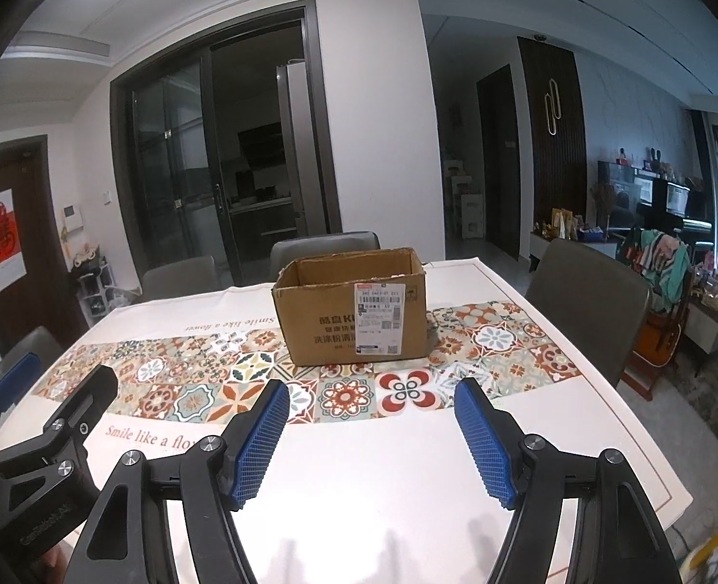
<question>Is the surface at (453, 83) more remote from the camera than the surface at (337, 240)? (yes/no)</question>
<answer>Yes</answer>
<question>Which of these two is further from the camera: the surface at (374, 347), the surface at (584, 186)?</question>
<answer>The surface at (584, 186)</answer>
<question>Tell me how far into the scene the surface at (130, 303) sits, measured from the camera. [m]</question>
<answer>1.649 m</answer>
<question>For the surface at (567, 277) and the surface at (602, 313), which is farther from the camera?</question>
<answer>The surface at (567, 277)</answer>
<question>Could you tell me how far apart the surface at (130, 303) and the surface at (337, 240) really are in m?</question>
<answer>1.717 m</answer>
